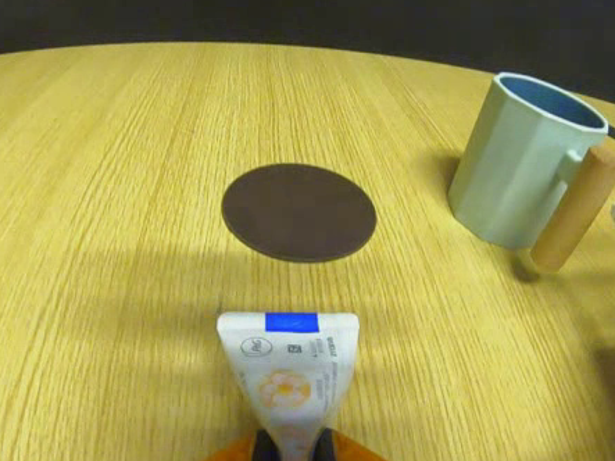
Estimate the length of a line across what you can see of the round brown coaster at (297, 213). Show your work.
Real size ≈ 9.6 cm
Edges: (221, 213), (375, 213)
Size in the image = 375 - 221 = 154 px
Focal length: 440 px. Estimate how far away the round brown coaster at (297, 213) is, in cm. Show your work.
Distance = focal length * real size / size in the image = 440 * 9.6 / 154 = 27.4 cm
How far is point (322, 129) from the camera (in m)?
0.353
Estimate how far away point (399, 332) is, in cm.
21.3
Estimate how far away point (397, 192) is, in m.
0.299
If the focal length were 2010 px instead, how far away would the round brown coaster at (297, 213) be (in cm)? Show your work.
Distance = focal length * real size / size in the image = 2010 * 9.6 / 154 = 125.3 cm
